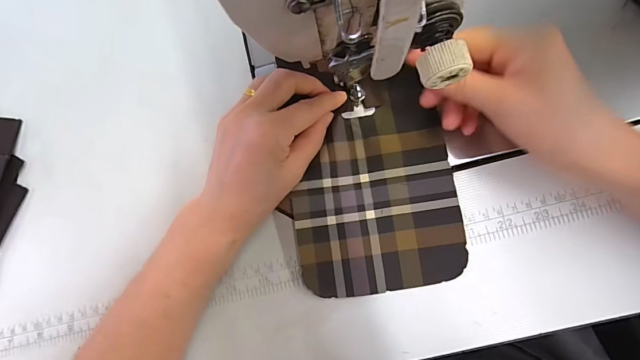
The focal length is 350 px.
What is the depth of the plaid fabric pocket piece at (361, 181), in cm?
25.6
